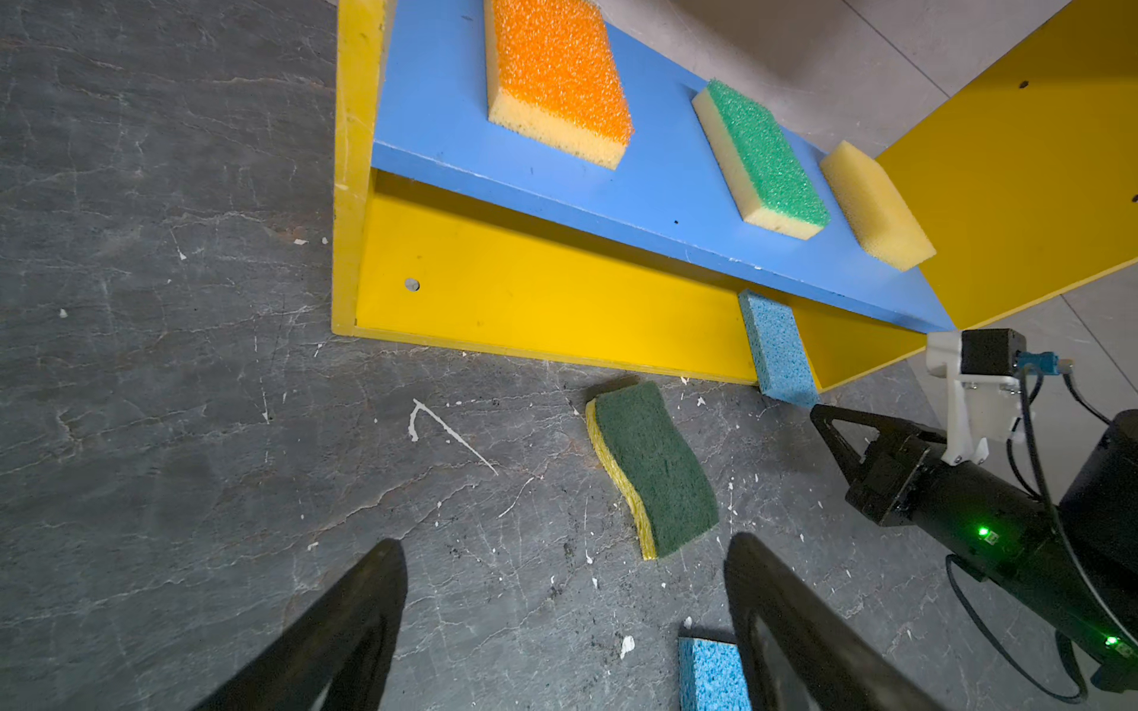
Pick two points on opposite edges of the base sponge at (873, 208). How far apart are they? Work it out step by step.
Actual size ≈ 12.1 cm
Opposite edges: (835, 148), (911, 267)
Size in the image = √((911 - 835)² + (267 - 148)²) = 141 px
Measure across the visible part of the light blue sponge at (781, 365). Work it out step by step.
Actual size ≈ 11.8 cm
Opposite edges: (762, 296), (792, 403)
Size in the image = √((792 - 762)² + (403 - 296)²) = 111 px
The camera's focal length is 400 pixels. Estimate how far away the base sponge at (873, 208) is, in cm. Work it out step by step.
Depth = focal length · actual size / size in the image = 400 · 12.1 / 141 = 34.3 cm
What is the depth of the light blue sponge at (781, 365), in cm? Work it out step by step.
Depth = focal length · actual size / size in the image = 400 · 11.8 / 111 = 42.5 cm
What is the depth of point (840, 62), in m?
0.520
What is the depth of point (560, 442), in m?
0.290
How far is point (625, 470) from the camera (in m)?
0.279
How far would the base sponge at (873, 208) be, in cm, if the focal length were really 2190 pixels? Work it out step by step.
Depth = focal length · actual size / size in the image = 2190 · 12.1 / 141 = 187.9 cm
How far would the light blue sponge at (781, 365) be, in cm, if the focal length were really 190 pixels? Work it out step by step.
Depth = focal length · actual size / size in the image = 190 · 11.8 / 111 = 20.2 cm
